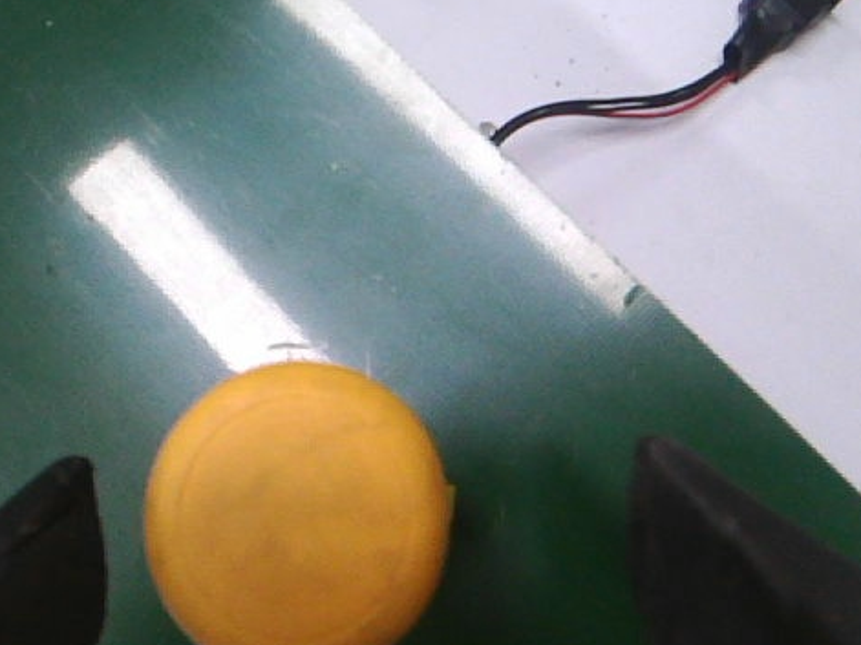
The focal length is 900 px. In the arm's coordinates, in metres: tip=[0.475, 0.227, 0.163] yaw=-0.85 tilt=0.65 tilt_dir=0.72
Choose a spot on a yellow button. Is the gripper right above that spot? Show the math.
Yellow button: pixel (298, 494)
Going straight down, the gripper lands at: (379, 518)
Offset right in the image ≈ -0.011 m
Offset up in the image ≈ 0.003 m
Image right, in the arm's axes = (cos(yaw), sin(yaw)) = (cos(-0.85), sin(-0.85)) = (0.660, -0.751)
Image up, in the arm's axes = (-sin(yaw), cos(yaw)) = (0.751, 0.660)
Move = offset right * image right + offset up * image up = -0.011 * (0.660, -0.751) + 0.003 * (0.751, 0.660) = (-0.005, 0.010) m
Goal = tip + move = (0.475, 0.227) + (-0.005, 0.010) = (0.470, 0.237) m
Length of the move = sqrt((-0.005)^2 + 0.010^2) = 0.011 m
Lined up (within 0.02 m)? 0.011 < 0.02, so yes
